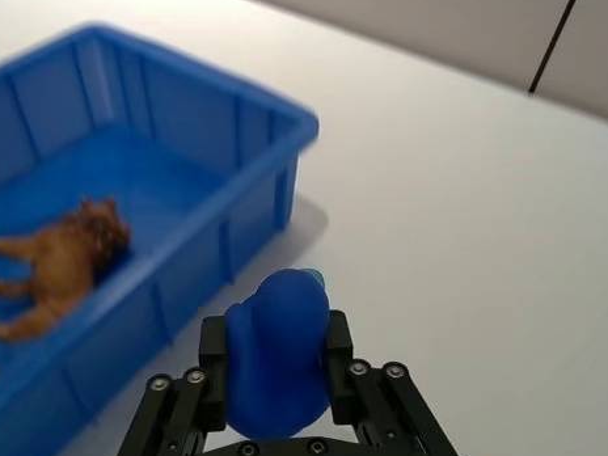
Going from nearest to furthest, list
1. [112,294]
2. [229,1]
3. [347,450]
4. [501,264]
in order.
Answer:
[347,450] < [112,294] < [501,264] < [229,1]

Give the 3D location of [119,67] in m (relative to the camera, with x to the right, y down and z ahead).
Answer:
(-0.121, -0.106, 0.325)

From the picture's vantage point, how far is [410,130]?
394mm

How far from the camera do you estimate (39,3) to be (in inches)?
19.51

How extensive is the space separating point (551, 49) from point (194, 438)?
41.3 centimetres

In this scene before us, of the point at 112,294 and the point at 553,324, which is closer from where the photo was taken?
the point at 112,294

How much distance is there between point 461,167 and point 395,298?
0.428 ft

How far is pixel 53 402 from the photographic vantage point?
18.7 centimetres

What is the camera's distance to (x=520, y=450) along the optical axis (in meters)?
0.237

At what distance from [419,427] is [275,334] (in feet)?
0.160

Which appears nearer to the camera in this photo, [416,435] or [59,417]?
[416,435]

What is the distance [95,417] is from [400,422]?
0.143 meters

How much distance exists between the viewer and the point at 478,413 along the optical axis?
0.809 feet

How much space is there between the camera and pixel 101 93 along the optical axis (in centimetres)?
34.5

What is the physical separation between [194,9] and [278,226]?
1.032ft

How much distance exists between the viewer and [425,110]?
413 mm

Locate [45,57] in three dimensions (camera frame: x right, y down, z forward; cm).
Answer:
(-15.8, -10.4, 29.7)

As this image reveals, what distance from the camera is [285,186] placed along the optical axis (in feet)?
0.908

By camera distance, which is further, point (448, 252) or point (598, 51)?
point (598, 51)

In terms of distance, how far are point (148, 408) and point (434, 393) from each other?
15.5 cm

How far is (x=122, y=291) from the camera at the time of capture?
0.187 m

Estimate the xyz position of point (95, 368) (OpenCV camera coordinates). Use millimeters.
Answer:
(-84, 56, 202)

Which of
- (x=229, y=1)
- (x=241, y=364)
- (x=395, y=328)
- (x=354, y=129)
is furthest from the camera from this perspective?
(x=229, y=1)
